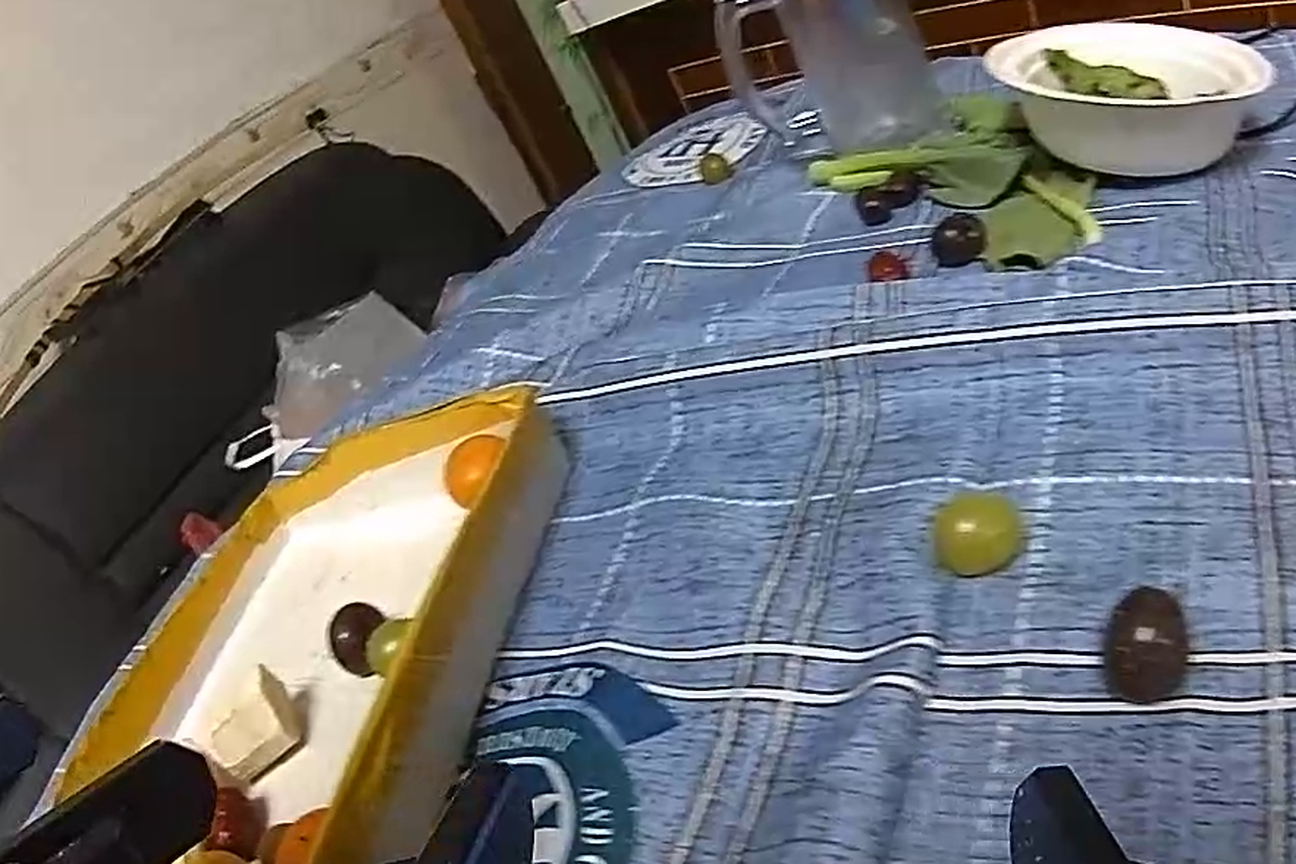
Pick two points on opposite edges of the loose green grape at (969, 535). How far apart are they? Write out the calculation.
Real span ≈ 2.9 cm
Opposite edges: (928, 543), (1026, 525)
Span in the image = √((1026 - 928)² + (543 - 525)²) = 100 px
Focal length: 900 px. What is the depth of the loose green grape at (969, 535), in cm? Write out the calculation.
Distance = focal length × real span / span in the image = 900 × 2.9 / 100 = 26.1 cm
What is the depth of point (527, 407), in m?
0.359
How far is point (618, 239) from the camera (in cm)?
57.8
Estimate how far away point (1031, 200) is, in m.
0.421
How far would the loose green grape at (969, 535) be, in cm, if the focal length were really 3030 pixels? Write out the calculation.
Distance = focal length × real span / span in the image = 3030 × 2.9 / 100 = 87.9 cm
